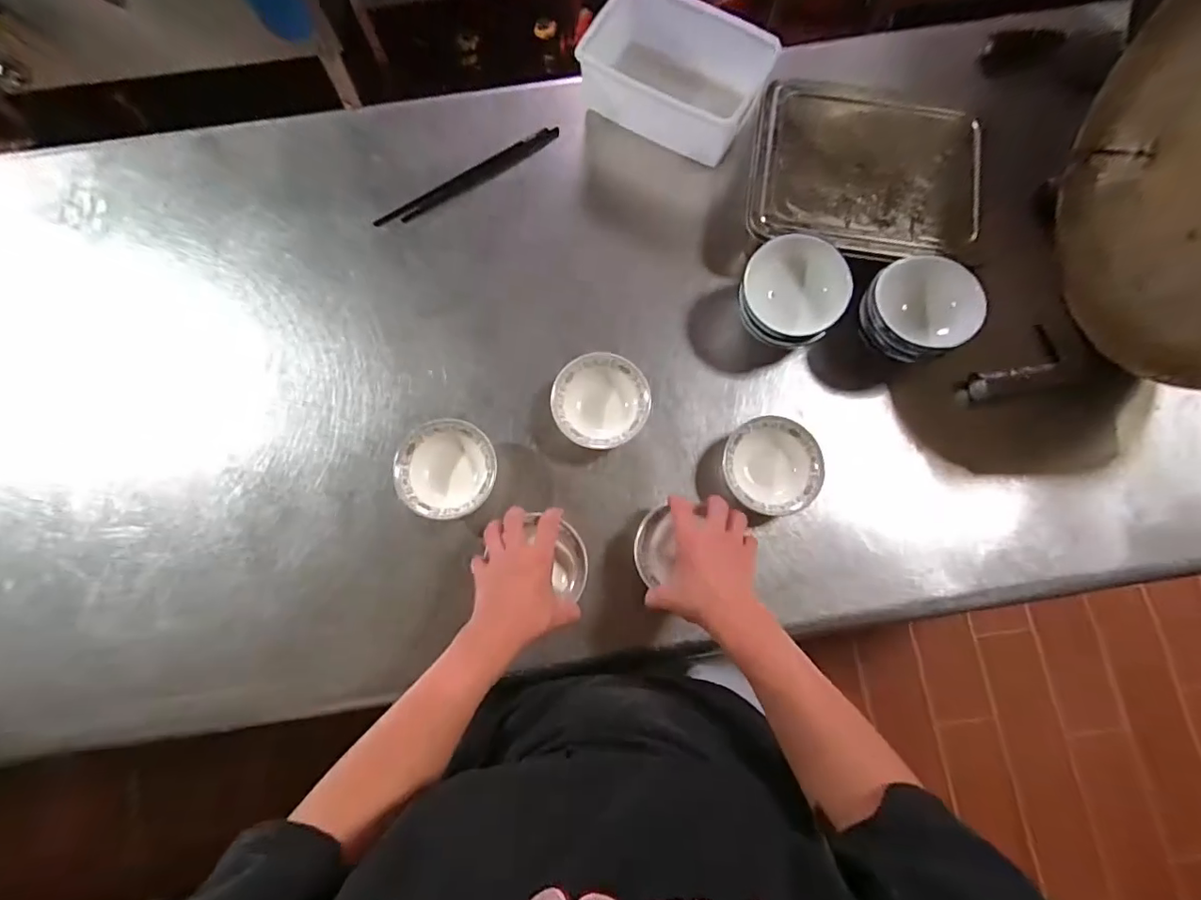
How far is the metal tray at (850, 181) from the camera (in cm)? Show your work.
Endpoints: (749, 175), (981, 175)
Physical size ≈ 27.4 cm
Apparent size = 981 − 749 = 232 px
Focal length ≈ 530 px
Depth = focal length × physical size ÷ apparent size = 530 × 27.4 ÷ 232 = 62.6 cm
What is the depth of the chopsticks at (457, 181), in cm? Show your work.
Endpoints: (377, 227), (558, 128)
Physical size ≈ 27.6 cm
Apparent size = √((558 − 377)² + (227 − 128)²) = 206 px
Depth = focal length × physical size ÷ apparent size = 530 × 27.6 ÷ 206 = 71.0 cm
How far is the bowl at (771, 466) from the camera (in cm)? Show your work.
Endpoints: (720, 466), (824, 466)
Physical size ≈ 11.8 cm
Apparent size = 824 − 720 = 104 px
Depth = focal length × physical size ÷ apparent size = 530 × 11.8 ÷ 104 = 60.1 cm
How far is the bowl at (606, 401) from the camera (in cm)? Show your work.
Endpoints: (549, 401), (651, 401)
Physical size ≈ 12.0 cm
Apparent size = 651 − 549 = 102 px
Depth = focal length × physical size ÷ apparent size = 530 × 12.0 ÷ 102 = 62.4 cm
